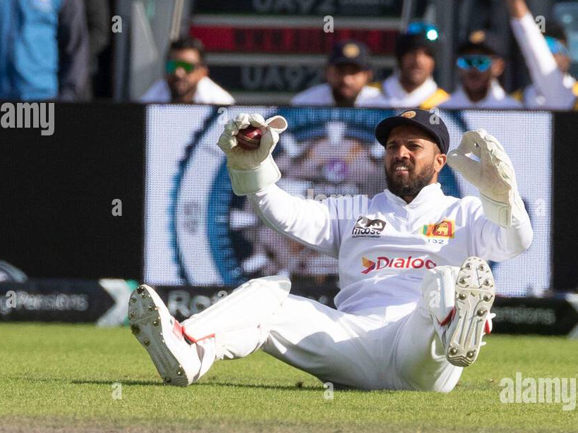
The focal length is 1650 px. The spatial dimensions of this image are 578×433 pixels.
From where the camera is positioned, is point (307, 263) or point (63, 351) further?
point (307, 263)

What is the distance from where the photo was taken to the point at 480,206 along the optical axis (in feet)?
23.8

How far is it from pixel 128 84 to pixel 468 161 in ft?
29.9

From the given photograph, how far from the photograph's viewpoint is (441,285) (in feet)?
20.7

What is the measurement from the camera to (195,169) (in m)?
11.1

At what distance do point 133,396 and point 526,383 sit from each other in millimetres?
1902

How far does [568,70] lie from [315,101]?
2.81m

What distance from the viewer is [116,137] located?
11.4 metres

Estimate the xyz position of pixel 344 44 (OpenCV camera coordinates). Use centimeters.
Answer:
(40, -125, 1195)

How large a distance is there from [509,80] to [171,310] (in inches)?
234

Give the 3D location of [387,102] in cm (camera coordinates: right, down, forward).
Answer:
(71, -82, 1180)

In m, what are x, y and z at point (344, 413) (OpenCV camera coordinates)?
(0.21, 0.74, 6.14)

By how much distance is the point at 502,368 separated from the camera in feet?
28.2

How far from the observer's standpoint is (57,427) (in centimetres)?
564

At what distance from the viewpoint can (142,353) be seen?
9.13 metres

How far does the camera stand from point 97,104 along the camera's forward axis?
37.5 ft

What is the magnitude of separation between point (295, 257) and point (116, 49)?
5592 millimetres

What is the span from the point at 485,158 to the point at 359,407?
3.71 ft

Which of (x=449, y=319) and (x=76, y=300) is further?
(x=76, y=300)

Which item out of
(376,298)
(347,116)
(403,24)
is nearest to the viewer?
(376,298)

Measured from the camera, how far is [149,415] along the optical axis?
596 cm

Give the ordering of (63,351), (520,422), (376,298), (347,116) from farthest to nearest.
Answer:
(347,116), (63,351), (376,298), (520,422)

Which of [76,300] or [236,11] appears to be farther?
[236,11]
